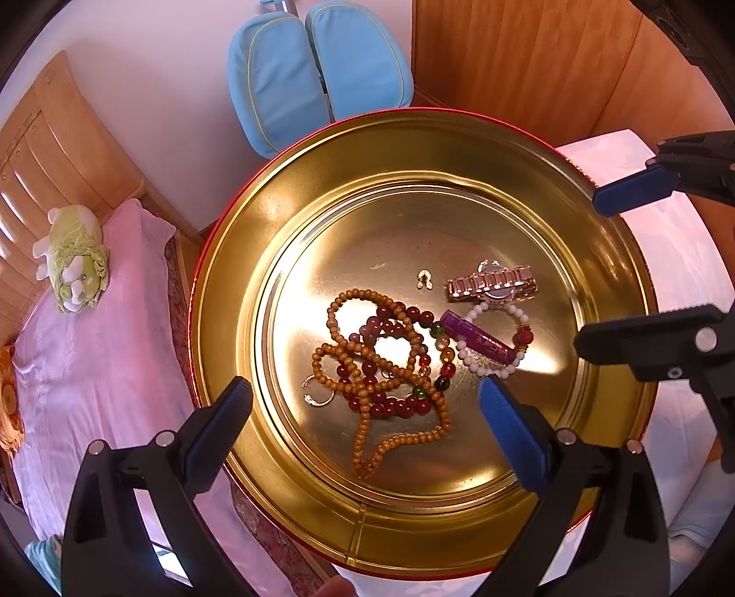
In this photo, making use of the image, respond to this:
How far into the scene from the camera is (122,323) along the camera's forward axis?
1.479 ft

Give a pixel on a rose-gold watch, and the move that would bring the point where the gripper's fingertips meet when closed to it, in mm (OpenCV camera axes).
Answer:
(491, 283), offset (89, -48, 53)

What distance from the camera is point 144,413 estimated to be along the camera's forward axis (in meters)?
0.390

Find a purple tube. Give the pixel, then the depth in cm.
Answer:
(477, 340), 17.4 cm

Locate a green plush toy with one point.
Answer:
(74,266)

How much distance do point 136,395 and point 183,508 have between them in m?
0.564

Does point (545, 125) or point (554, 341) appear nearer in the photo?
point (554, 341)

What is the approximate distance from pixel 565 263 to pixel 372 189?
7.04 inches

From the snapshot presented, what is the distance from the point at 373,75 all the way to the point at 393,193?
0.533m

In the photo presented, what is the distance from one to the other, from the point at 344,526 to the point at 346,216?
217mm

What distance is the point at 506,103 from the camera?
0.609 meters

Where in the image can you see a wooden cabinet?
(528, 60)

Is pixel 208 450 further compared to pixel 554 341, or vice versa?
pixel 554 341

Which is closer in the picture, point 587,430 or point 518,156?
point 587,430

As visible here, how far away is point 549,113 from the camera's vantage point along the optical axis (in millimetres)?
504

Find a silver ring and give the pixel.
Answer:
(317,394)

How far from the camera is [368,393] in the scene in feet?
0.545

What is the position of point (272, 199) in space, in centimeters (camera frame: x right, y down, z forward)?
(-6.1, -6.7, 17.1)

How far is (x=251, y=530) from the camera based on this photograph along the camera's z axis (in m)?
0.392

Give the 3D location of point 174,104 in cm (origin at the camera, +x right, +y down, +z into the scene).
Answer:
(-57.9, -59.9, 54.5)

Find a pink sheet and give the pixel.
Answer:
(82, 331)

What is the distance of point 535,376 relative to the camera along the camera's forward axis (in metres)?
0.170

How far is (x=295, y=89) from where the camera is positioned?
19.44 inches
